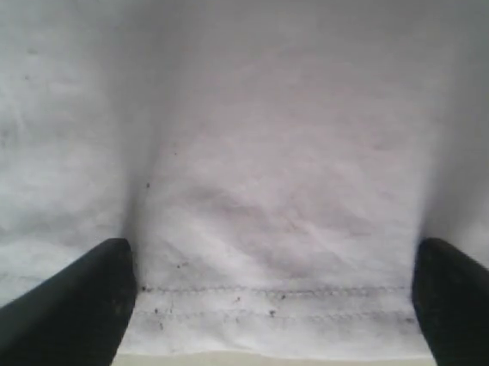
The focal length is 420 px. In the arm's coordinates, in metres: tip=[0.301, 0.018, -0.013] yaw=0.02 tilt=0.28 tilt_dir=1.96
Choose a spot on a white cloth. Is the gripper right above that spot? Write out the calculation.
White cloth: at (281, 112)
Going straight down, the gripper lands at: (271, 265)
Offset right in the image ≈ 0.002 m
Offset up in the image ≈ 0.043 m
Image right, in the arm's axes = (cos(yaw), sin(yaw)) = (cos(0.02), sin(0.02)) = (1.000, 0.020)
Image up, in the arm's axes = (-sin(yaw), cos(yaw)) = (-0.020, 1.000)
Move = offset right * image right + offset up * image up = 0.002 * (1.000, 0.020) + 0.043 * (-0.020, 1.000) = (0.001, 0.043) m
New position = tip + move = (0.301, 0.018) + (0.001, 0.043) = (0.302, 0.061) m
Length of the move = sqrt(0.001^2 + 0.043^2) = 0.043 m
Lined up (within 0.02 m)? 0.043 >= 0.02, so no
